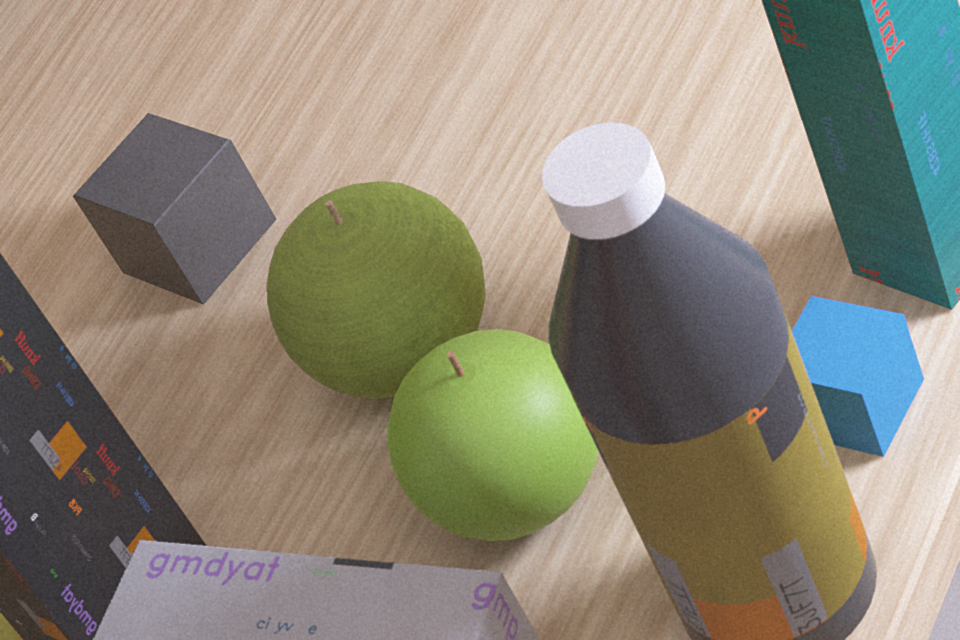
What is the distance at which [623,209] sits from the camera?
0.64 meters

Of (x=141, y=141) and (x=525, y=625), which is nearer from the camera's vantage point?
(x=525, y=625)

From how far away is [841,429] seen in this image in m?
0.80

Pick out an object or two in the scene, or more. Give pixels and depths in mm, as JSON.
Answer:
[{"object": "cube", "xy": [859, 371], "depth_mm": 782}]

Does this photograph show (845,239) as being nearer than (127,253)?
Yes

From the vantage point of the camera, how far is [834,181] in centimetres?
81.6

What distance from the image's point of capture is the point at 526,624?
734 millimetres

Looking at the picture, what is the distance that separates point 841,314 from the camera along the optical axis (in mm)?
800

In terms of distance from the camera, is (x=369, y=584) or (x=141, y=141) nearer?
(x=369, y=584)

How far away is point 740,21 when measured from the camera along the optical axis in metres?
0.96

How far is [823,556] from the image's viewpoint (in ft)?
2.40

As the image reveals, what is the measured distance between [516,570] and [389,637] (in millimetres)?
112

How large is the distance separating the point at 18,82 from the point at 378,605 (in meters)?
0.45

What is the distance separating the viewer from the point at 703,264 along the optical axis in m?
0.66

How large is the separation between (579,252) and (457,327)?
203mm

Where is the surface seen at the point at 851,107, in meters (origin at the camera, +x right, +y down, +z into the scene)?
(0.118, -0.068, 0.775)

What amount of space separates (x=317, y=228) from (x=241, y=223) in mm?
112

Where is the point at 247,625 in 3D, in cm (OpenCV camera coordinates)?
(-7.0, 9.2, 73.6)
